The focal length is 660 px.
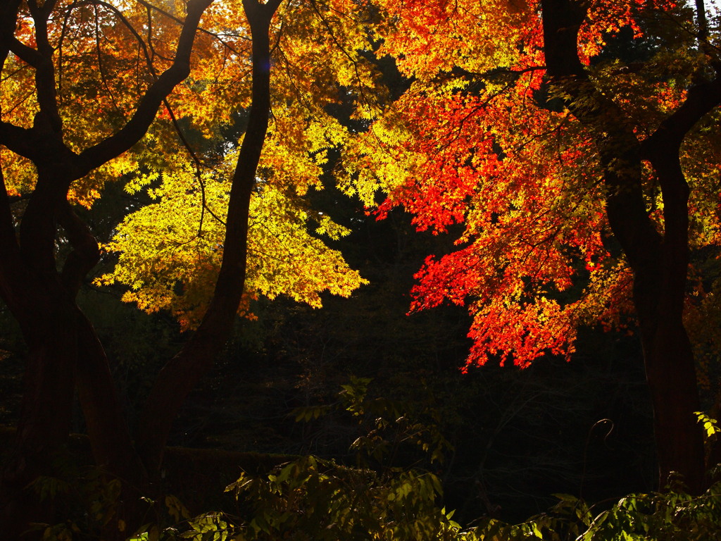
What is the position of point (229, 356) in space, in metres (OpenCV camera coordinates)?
(-3.11, 2.03, 15.62)

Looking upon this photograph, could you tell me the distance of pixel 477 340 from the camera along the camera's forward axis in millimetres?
8219

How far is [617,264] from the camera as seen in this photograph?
7.80m

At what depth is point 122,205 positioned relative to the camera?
15539 millimetres

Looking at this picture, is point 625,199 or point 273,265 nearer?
point 625,199

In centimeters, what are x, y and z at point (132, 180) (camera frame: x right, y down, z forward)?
(-316, -125, 912)

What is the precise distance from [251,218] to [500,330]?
3542 millimetres

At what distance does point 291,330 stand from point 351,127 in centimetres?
689

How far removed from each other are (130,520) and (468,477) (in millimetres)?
10056

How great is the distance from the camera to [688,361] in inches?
203

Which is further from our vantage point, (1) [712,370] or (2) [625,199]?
(1) [712,370]

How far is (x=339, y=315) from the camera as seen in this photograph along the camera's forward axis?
14.5 meters

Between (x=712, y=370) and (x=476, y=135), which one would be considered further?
(x=712, y=370)

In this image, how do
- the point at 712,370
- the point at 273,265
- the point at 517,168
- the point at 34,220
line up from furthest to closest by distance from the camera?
the point at 712,370 → the point at 273,265 → the point at 517,168 → the point at 34,220

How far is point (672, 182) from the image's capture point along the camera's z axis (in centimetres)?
537

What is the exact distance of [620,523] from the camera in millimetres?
1863

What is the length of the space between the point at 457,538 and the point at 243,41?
23.3 feet

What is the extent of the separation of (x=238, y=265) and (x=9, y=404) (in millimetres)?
10697

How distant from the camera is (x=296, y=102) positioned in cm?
791

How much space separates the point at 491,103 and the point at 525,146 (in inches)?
25.9

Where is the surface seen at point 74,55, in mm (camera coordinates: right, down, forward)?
(-3035, -2286, 6980)

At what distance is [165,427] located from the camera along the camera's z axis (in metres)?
4.76

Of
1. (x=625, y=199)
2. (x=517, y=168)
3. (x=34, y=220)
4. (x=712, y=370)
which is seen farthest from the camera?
(x=712, y=370)
